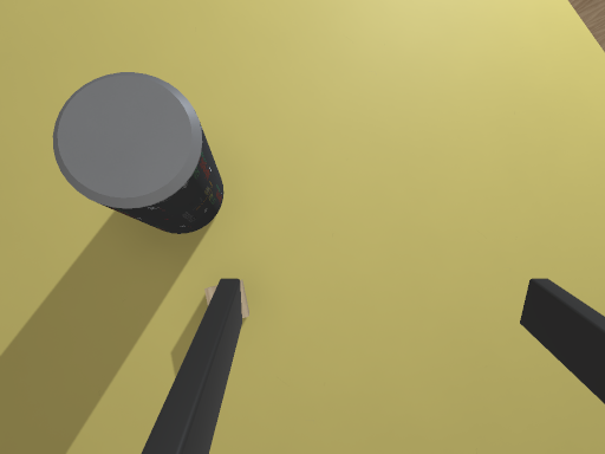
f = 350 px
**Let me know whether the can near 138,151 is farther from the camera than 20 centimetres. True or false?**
false

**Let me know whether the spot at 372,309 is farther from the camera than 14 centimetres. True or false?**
true

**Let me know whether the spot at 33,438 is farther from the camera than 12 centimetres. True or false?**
true

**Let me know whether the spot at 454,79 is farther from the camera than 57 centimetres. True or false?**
false

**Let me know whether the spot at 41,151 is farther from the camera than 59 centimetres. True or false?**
false

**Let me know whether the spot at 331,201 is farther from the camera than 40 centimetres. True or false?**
false

